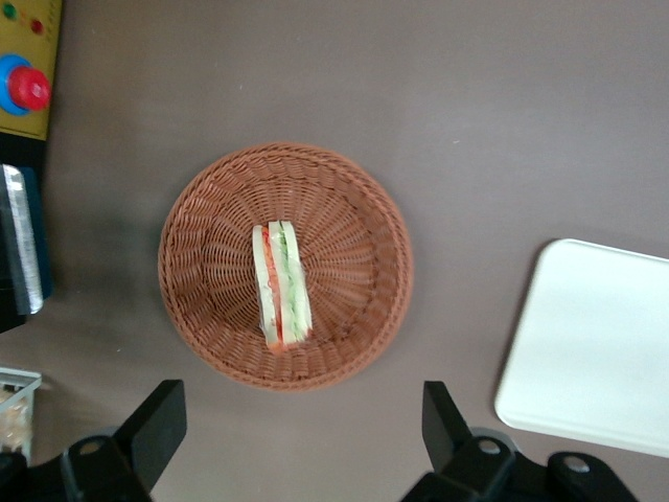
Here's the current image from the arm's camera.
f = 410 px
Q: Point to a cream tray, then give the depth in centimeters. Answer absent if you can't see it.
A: <596, 356>, 53.5 cm
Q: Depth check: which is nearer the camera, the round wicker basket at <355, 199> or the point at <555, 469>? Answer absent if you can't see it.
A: the point at <555, 469>
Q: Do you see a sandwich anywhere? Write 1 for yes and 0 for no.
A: 1
